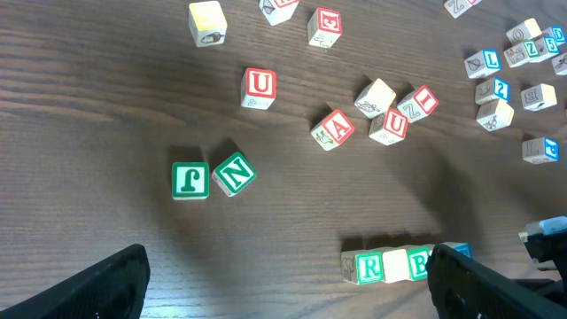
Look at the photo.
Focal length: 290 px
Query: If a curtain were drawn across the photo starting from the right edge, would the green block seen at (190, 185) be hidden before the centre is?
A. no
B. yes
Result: A
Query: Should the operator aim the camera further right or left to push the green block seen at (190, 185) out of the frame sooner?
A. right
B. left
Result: A
